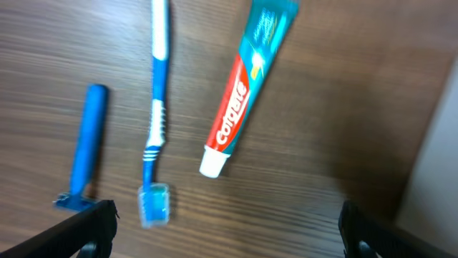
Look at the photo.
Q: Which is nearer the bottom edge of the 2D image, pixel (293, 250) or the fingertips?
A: pixel (293, 250)
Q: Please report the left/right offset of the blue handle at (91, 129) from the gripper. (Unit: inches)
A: 4.3 inches to the left
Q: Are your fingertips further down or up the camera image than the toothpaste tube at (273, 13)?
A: down
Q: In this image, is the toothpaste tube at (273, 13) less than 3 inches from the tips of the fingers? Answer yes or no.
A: no
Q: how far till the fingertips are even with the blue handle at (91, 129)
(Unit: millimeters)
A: 94 millimeters
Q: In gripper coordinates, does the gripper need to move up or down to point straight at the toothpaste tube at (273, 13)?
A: up
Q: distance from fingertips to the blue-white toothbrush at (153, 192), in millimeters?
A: 119 millimeters
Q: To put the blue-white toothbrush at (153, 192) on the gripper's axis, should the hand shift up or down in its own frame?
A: down
